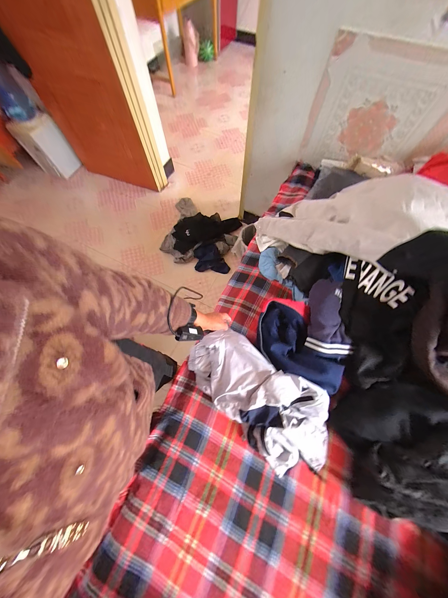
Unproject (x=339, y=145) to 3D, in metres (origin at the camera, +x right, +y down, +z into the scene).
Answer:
(0.523, -0.697, 0.877)

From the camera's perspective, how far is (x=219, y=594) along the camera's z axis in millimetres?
506

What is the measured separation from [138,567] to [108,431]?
627 mm

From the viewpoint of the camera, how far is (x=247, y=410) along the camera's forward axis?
1.826 feet

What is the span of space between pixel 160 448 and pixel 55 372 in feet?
1.918

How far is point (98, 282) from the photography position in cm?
21.5

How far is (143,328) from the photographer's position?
379mm

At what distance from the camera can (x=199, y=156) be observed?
1.663 meters

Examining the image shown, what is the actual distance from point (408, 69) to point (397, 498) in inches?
50.06

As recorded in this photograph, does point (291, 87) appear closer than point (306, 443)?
No

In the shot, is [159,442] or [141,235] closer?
[159,442]

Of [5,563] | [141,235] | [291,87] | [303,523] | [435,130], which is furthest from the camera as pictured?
[141,235]

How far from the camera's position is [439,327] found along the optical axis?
51.5 cm

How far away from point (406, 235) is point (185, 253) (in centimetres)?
114.5

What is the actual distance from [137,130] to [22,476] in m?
1.714

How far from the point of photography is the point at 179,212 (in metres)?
1.549

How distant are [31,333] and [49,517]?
16.6 cm

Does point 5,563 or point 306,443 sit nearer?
point 5,563

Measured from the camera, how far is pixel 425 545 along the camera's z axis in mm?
519

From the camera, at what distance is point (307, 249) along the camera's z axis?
0.725 metres

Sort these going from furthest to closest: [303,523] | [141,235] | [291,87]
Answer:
[141,235] > [291,87] > [303,523]

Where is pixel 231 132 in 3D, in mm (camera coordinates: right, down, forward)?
(66, -1543, 1782)

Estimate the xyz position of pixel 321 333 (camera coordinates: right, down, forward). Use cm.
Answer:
(30.2, 10.4, 61.8)
